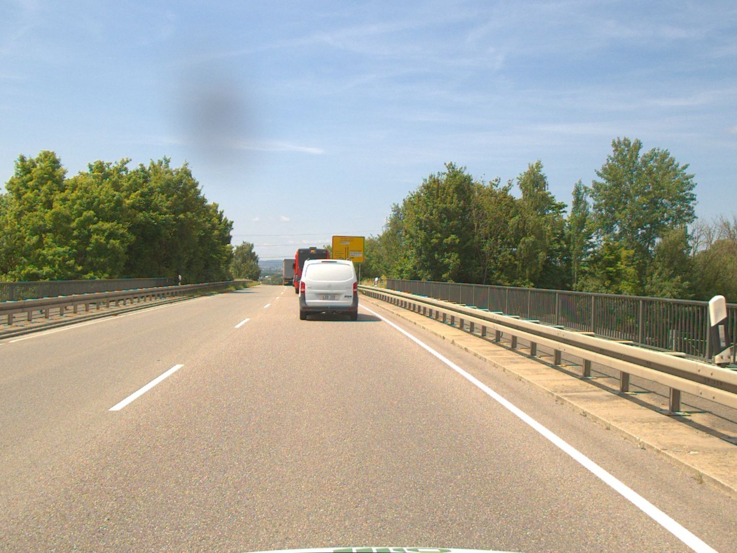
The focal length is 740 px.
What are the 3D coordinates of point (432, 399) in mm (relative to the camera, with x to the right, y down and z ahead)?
(768, 1406, 8976)

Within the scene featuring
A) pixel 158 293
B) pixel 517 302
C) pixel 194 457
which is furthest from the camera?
pixel 158 293

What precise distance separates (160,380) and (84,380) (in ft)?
3.59

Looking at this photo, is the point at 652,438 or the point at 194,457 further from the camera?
the point at 652,438

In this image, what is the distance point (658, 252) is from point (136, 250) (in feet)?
146

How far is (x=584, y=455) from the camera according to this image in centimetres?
626

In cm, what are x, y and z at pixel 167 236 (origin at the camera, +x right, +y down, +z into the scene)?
(-1489, -282, 5471)

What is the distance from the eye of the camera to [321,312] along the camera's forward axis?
2250 centimetres

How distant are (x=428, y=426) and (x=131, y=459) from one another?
2894 mm

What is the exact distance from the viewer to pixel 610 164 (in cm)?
6723

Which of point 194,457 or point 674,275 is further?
point 674,275

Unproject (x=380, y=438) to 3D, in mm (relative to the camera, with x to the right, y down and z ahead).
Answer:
(109, 1429, 6882)

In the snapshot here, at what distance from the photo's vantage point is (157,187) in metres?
56.0

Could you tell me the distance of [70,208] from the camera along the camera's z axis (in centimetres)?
4058

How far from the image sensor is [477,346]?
14627mm

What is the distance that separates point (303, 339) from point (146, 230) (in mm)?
33444

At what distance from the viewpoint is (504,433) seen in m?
7.16

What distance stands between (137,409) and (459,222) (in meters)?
49.5

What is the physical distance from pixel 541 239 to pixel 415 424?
1888 inches

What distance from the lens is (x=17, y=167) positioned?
43.9 m

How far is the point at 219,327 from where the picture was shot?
802 inches

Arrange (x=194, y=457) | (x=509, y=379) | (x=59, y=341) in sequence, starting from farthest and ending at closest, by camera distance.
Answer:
(x=59, y=341) > (x=509, y=379) > (x=194, y=457)

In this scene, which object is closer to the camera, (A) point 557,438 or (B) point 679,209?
(A) point 557,438
